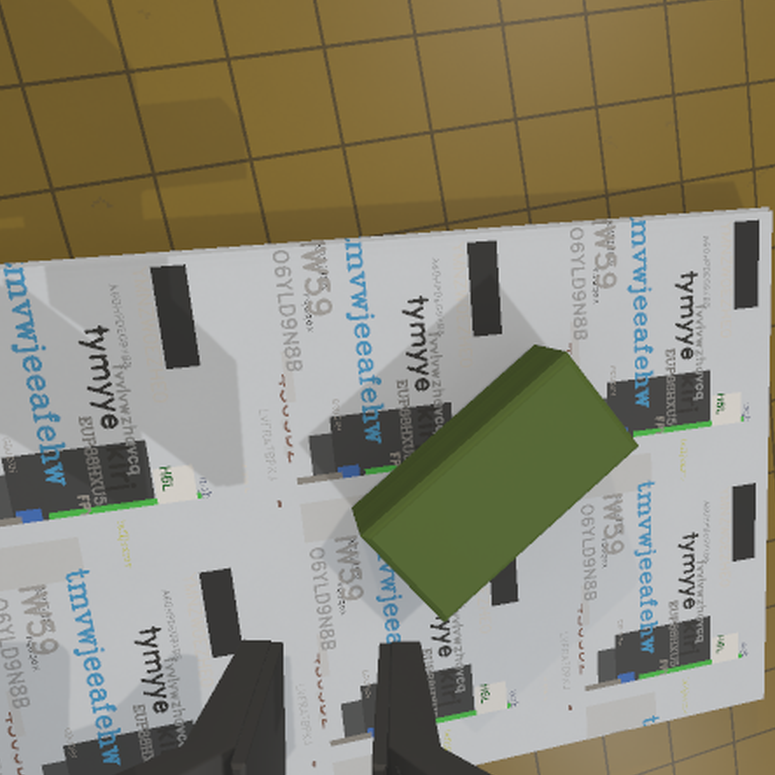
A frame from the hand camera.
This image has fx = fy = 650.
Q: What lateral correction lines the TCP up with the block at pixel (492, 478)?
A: right 2.9 cm
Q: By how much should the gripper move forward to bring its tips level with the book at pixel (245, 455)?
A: 4.3 cm
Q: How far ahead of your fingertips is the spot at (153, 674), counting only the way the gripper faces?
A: 3.7 cm
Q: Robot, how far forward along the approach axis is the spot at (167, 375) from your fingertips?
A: 4.2 cm
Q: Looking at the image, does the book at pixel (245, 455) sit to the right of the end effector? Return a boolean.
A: false
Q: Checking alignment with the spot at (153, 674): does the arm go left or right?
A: left
